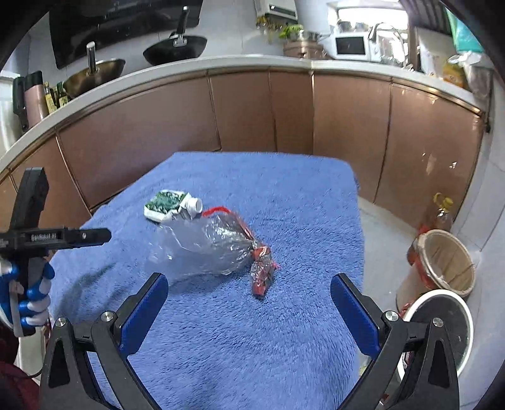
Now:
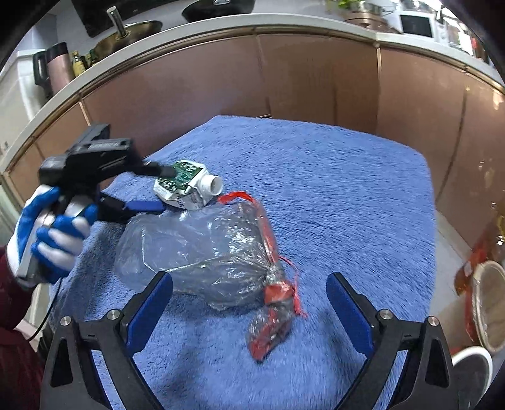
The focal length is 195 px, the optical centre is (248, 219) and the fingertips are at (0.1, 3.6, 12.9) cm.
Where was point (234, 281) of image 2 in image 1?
[233, 252]
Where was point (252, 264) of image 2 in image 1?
[242, 241]
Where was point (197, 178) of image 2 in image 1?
[185, 200]
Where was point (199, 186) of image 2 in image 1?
[187, 207]
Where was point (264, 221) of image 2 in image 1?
[240, 220]
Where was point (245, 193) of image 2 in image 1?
[221, 207]
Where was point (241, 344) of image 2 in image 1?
[246, 293]
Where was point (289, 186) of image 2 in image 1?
[249, 200]
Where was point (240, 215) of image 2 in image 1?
[220, 222]
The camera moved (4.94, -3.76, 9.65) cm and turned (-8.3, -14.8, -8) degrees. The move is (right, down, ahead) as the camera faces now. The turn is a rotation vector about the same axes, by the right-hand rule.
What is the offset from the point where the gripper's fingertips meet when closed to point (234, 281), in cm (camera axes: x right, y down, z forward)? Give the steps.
Match in image 1: (233, 252)
Lens distortion: small
With the camera's turn undone = (233, 252) rotated by (8.3, 14.8, 8) degrees = (281, 225)
Disparity in y = 225 − 281 = -56 px
Pixels from centre = 225 − 219 = 6 px
Depth = (focal length × move down − pixels from centre × move ahead) / disparity = (195 × (-3.76) − 6 × 9.65) / (-56) = (-733.2 − 57.9) / (-56) = -791.1 / (-56) = 14.1 cm
Right of the camera ≈ -1.1 cm
Down from the camera ≈ 4.7 cm
Offset = (right, down, depth) − fingertips = (-1.1, 4.7, 14.1) − (0.1, 3.6, 12.9) = (-1.2, 1.1, 1.2) cm
Between the fingers? maybe
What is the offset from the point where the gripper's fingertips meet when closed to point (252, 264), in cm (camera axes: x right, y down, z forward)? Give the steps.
Match in image 1: (242, 241)
Lens distortion: small
With the camera's turn undone = (242, 241) rotated by (8.3, 14.8, 8) degrees = (292, 215)
Disparity in y = 215 − 264 = -49 px
Pixels from centre = 215 − 219 = -4 px
Depth = (focal length × move down − pixels from centre × move ahead) / disparity = (195 × (-3.76) − (-4) × 9.65) / (-49) = (-733.2 − (-38.6)) / (-49) = -694.6 / (-49) = 14.2 cm
Right of the camera ≈ 0.2 cm
Down from the camera ≈ 3.4 cm
Offset = (right, down, depth) − fingertips = (0.2, 3.4, 14.2) − (0.1, 3.6, 12.9) = (0.1, -0.2, 1.3) cm
Between the fingers? maybe
